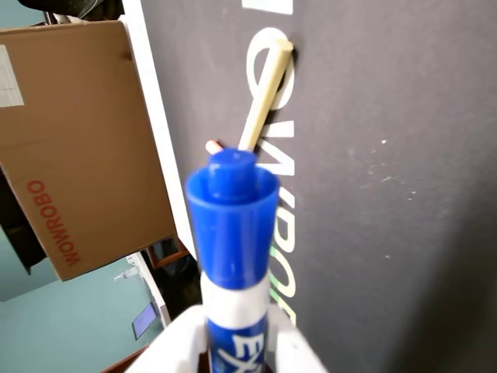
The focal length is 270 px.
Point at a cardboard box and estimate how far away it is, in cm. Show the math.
Pixel: (77, 140)
Opposite edges: (46, 25), (104, 265)
Size in pixels = √((104 − 46)² + (265 − 25)²) = 247 px
True size ≈ 38.4 cm
Distance = focal length × true size ÷ size in pixels = 270 × 38.4 ÷ 247 = 42.0 cm
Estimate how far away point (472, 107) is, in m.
0.073
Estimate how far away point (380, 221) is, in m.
0.109
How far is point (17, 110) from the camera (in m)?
0.365
